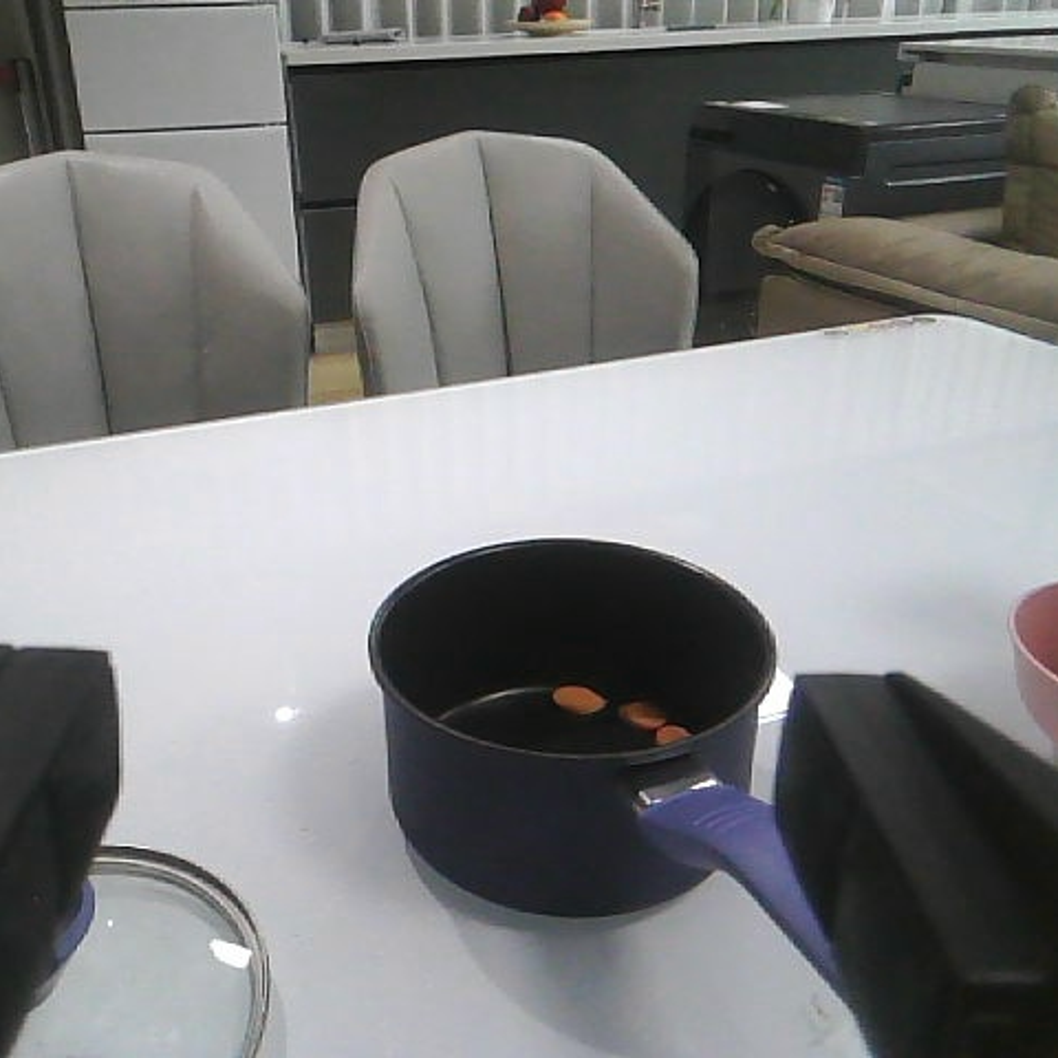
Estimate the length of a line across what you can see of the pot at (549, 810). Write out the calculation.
True size ≈ 15.0 cm
Edge pixels: (395, 812), (753, 746)
Size in the image = √((753 - 395)² + (812 - 746)²) = 364 px
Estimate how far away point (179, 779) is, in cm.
50.8
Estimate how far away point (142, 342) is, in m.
1.343
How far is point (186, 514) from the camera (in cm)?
76.9
